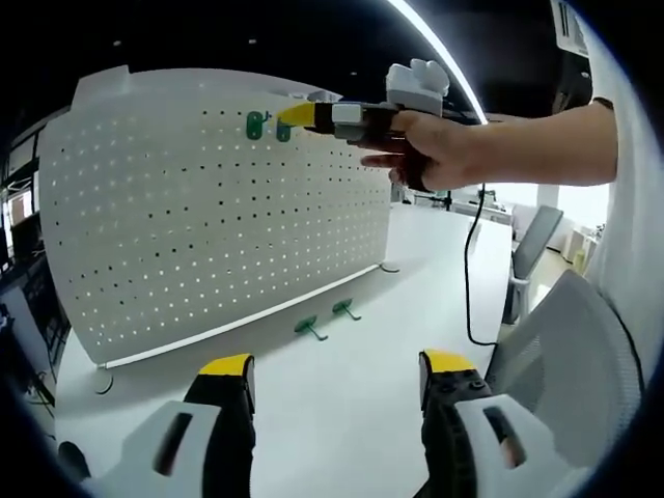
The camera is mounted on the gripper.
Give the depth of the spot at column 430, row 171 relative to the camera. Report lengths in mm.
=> Roughly 210mm.
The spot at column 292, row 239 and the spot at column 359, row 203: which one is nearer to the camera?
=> The spot at column 292, row 239.
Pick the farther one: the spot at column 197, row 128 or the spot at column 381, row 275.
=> The spot at column 381, row 275.
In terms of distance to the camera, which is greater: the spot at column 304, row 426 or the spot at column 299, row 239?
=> The spot at column 299, row 239.
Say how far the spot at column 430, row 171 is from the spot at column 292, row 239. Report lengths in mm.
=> Roughly 249mm.
